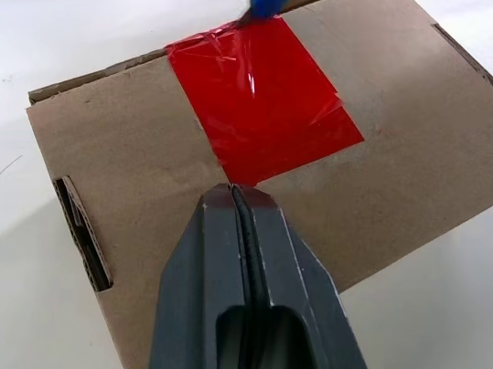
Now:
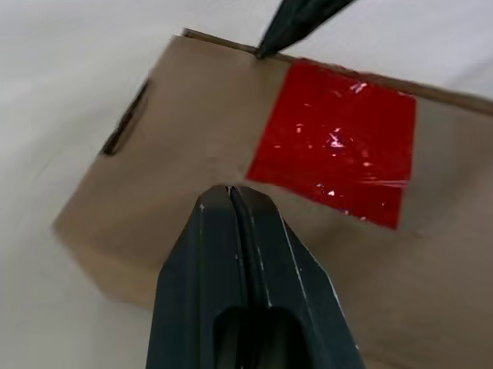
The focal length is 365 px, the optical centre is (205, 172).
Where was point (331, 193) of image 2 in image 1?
moved
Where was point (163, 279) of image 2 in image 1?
on the gripper
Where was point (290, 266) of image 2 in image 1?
on the gripper
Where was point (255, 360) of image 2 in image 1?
on the gripper
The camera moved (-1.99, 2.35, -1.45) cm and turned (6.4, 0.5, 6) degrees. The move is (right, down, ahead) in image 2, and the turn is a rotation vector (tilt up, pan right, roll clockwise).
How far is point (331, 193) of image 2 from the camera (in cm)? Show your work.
In image 1: it moved, so can't triangulate
Depth by eye ≈ 10.4 cm
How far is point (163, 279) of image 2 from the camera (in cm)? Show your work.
In image 1: it moves with the camera, so can't triangulate
Depth by eye ≈ 6.4 cm
